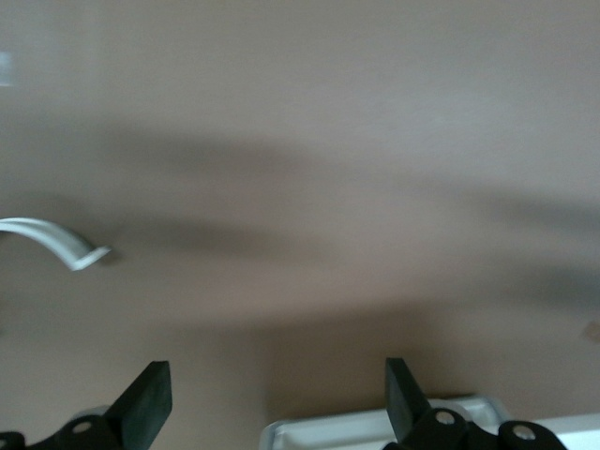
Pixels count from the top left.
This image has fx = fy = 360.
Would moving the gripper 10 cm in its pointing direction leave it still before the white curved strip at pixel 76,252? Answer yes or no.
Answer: Yes.
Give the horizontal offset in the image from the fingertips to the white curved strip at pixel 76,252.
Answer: Left by 223 mm.
